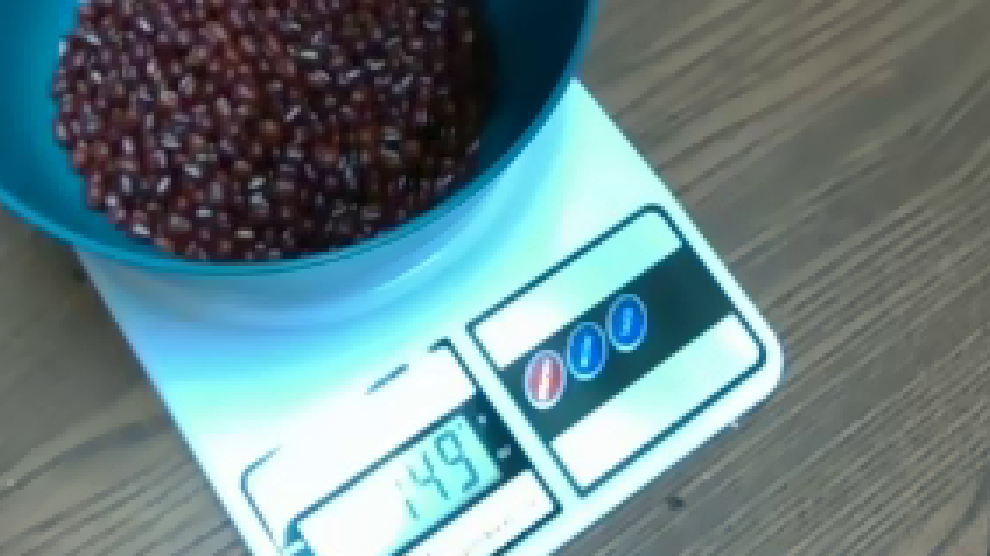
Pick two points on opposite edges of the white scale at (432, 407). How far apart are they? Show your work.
Real size: about 15.0 cm
Edge pixels: (212, 481), (676, 206)
Size in the image = sqrt((676 - 212)^2 + (481 - 206)^2) = 539 px
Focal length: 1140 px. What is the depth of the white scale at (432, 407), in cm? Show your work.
Distance = focal length * real size / size in the image = 1140 * 15.0 / 539 = 31.7 cm
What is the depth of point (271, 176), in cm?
29.7
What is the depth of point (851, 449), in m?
0.325
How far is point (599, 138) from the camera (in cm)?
34.1
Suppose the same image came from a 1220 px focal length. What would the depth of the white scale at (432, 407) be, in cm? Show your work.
Distance = focal length * real size / size in the image = 1220 * 15.0 / 539 = 34.0 cm
